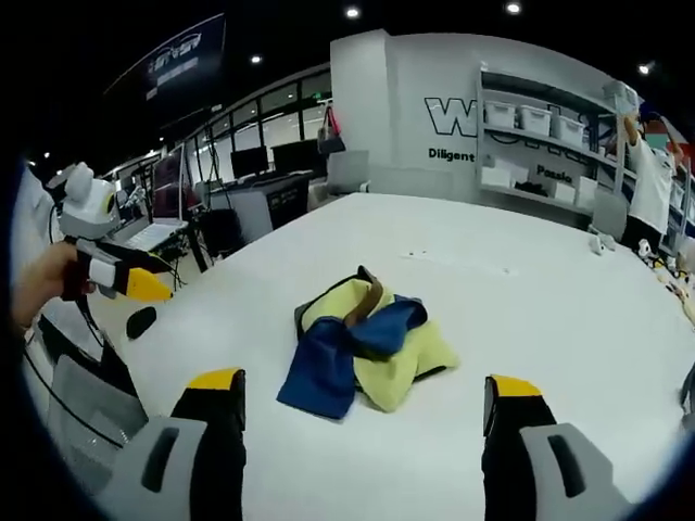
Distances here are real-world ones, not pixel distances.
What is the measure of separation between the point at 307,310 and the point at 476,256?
1.367 feet

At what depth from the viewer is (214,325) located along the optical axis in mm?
354

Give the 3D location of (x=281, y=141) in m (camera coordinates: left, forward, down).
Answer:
(1.446, 3.509, -2.388)

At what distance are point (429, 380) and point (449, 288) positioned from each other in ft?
0.68

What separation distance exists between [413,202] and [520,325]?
76.4 cm

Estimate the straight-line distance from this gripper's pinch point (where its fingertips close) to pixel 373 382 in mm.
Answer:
127

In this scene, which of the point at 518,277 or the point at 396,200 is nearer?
the point at 518,277

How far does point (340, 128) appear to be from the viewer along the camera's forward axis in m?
2.32

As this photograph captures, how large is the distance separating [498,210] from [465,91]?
203.5cm

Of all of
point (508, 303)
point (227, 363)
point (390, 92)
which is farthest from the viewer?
point (390, 92)

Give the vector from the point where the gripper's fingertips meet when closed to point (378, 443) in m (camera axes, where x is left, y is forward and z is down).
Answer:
(-0.007, 0.063, 0.124)

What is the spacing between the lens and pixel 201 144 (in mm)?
4194

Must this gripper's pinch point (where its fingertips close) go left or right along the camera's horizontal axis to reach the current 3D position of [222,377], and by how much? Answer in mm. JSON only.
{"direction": "left", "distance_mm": 77}

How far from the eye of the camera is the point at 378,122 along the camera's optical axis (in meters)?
2.14

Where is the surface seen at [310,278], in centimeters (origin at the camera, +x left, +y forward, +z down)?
(10.7, 47.2, 1.3)

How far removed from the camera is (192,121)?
39.5 cm

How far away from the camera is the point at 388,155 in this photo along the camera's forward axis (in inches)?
90.93

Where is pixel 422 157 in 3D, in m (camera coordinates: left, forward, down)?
(-0.727, 2.383, -1.345)

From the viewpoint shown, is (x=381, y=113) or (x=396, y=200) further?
(x=381, y=113)

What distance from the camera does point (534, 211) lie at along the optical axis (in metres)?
1.92

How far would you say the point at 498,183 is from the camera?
167.1 cm

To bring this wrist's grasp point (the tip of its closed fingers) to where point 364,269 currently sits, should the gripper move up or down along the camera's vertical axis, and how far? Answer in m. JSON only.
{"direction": "up", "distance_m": 0.059}

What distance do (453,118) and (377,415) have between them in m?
2.79

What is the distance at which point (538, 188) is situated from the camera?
5.104 ft

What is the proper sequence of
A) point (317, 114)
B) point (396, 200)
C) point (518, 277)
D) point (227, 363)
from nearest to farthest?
point (227, 363) < point (518, 277) < point (396, 200) < point (317, 114)

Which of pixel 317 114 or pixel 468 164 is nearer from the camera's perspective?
pixel 468 164

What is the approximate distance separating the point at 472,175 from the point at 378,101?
1.36 metres
